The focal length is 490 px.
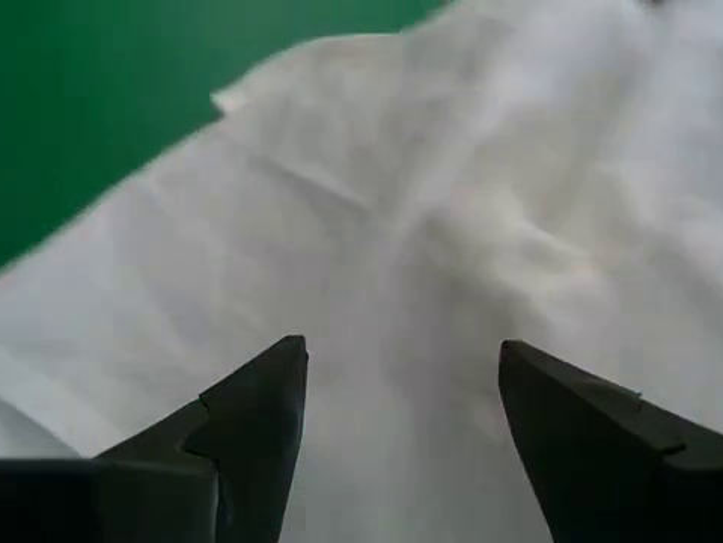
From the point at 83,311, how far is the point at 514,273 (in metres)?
0.16

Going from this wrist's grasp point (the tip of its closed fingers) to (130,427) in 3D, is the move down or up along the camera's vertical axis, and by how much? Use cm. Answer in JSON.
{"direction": "down", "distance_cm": 3.2}

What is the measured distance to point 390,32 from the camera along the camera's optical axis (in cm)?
24.6

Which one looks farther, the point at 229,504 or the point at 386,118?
the point at 386,118

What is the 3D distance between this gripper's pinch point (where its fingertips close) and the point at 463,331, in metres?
0.08

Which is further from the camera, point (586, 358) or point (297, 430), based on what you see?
point (586, 358)

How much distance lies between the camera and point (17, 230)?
185 millimetres

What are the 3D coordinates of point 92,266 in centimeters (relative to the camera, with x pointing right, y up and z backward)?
(-10.1, 0.2, -18.1)

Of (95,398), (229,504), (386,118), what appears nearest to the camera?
(229,504)

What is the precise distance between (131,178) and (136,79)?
0.05 metres

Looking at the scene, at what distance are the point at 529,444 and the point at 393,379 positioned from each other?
84 millimetres

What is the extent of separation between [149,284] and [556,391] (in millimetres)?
149

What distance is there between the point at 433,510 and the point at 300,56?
7.94 inches

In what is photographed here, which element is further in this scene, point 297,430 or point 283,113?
point 283,113

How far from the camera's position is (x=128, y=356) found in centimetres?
16.8

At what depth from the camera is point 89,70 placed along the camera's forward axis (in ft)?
0.72

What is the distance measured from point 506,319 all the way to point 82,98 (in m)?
0.20

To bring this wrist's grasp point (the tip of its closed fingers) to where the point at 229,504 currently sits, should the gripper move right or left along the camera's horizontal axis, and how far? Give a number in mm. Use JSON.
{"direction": "left", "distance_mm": 25}

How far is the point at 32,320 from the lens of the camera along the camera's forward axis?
0.17 m

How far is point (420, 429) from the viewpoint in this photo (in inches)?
6.59

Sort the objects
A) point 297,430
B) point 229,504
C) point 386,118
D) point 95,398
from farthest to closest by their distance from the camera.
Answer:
1. point 386,118
2. point 95,398
3. point 297,430
4. point 229,504

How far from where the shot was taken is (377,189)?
0.20m

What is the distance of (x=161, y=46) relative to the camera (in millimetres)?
229

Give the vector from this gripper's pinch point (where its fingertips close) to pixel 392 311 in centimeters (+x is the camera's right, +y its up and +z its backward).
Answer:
(0.3, 0.4, -7.5)

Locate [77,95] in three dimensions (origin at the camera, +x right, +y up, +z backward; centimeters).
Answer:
(-12.5, 7.7, -21.3)

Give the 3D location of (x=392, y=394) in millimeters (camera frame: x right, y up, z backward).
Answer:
(11, -43, -172)

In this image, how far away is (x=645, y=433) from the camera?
2.56 inches
